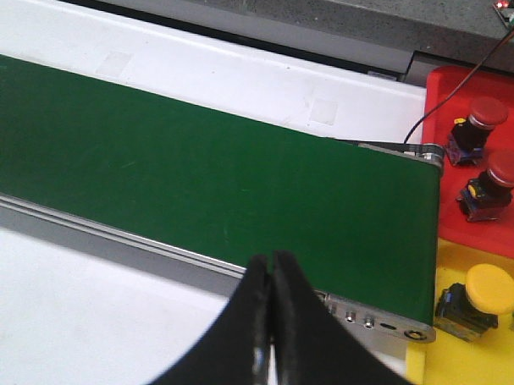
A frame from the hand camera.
If the picture were flipped upside down, would the yellow button located at x=492, y=289 be above the red button located at x=488, y=110? yes
Turned upside down, would this picture show the yellow button located at x=492, y=289 on the gripper's left? yes
Which direction in the picture, left or right, would the red button located at x=488, y=110 travel if it were pushed directly toward the gripper? left
If the robot collected items in top-down order as shown in the photo, which of the red button located at x=488, y=110 or the yellow button located at x=492, y=289 would be collected earlier? the red button
